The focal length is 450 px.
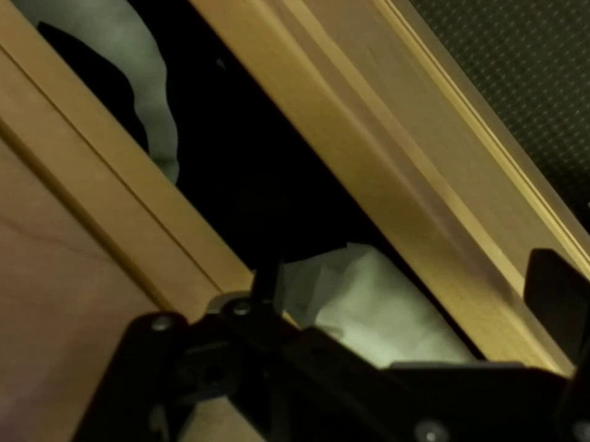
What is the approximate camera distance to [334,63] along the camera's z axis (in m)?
0.163

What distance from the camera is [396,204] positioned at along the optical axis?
152 millimetres

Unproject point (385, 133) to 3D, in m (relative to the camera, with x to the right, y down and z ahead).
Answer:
(0.033, -0.031, 0.160)

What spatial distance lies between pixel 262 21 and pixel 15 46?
0.271 feet

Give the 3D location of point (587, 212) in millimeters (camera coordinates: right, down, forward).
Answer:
(688, -20, 1020)

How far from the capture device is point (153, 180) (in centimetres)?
16.6

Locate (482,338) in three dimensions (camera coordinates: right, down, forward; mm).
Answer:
(68, 43, 159)

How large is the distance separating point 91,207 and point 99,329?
39 millimetres

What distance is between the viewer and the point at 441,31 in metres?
1.028

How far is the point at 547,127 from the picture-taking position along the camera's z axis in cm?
102.1

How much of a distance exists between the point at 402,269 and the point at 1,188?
0.145 metres

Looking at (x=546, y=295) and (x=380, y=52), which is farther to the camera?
(x=380, y=52)

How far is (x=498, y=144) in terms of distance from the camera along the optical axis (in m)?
0.398

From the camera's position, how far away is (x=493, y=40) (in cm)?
99.7

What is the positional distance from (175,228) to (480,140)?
0.269m

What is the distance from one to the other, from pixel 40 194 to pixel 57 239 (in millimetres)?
15

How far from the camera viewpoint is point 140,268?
0.141 metres

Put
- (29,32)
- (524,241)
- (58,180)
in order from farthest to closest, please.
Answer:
(524,241) > (29,32) > (58,180)

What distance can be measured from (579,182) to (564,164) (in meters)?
0.056

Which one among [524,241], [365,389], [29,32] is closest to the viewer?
[365,389]

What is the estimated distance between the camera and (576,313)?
0.125 meters

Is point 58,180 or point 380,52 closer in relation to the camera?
point 58,180

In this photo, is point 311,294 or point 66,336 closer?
point 66,336
